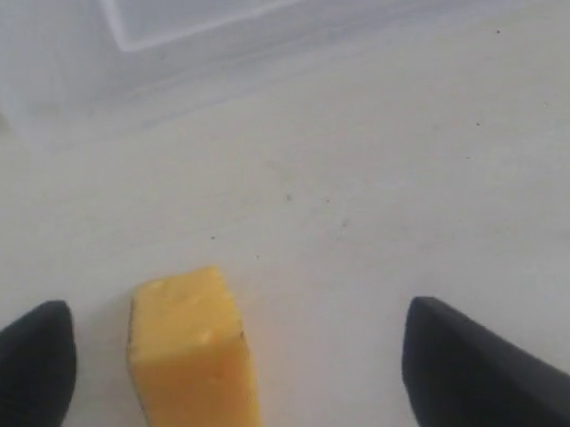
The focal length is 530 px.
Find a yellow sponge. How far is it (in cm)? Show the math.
Location: (191, 369)
Edge pixels: (134, 384), (251, 356)
Apparent size = √((251 − 134)² + (384 − 356)²) = 120 px
Real size ≈ 3.5 cm
Distance = focal length × real size ÷ apparent size = 530 × 3.5 ÷ 120 = 15.5 cm
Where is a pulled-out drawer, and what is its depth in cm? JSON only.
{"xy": [201, 31], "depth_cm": 28.0}
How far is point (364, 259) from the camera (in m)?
0.220
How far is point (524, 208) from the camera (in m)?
0.228
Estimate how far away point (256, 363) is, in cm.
19.7
